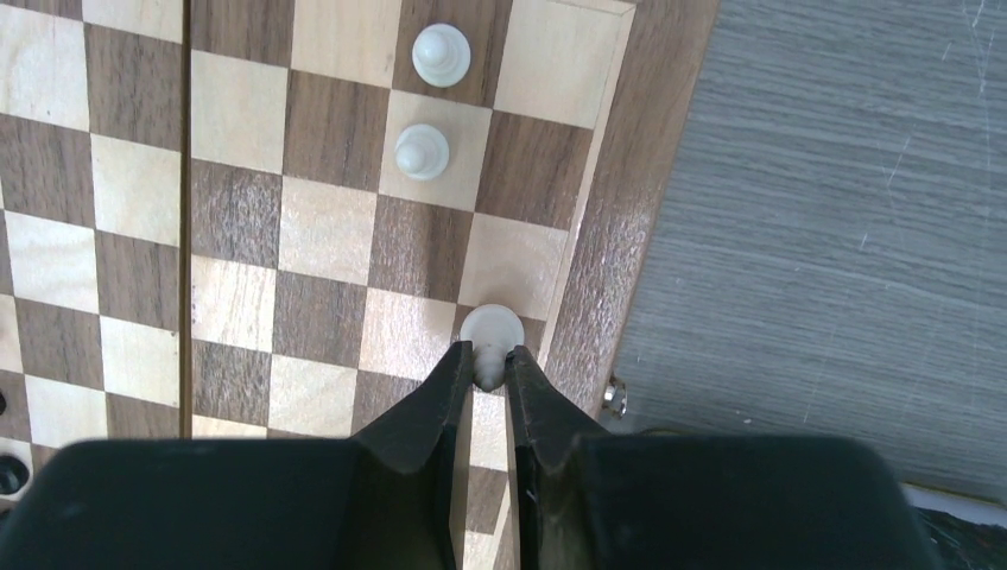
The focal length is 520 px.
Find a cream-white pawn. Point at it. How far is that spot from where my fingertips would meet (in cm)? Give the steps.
Where the fingertips would meet: at (486, 353), depth ≈ 14.9 cm
Cream-white pawn: at (442, 52), depth ≈ 12.3 cm
Forward = object depth − fingertip depth = 12.3 − 14.9 = -2.6 cm
Right of the fingertips ≈ -1.0 cm
Down from the fingertips ≈ -7.5 cm
Straight-line distance = √(forward² + right² + down²) = √((-2.6)² + (-1.0)² + (-7.5)²) = 8.0 cm
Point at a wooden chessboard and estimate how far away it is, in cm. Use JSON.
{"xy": [246, 279], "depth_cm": 16.7}
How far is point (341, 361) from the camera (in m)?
0.18
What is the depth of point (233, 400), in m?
0.18
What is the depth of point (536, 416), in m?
0.09
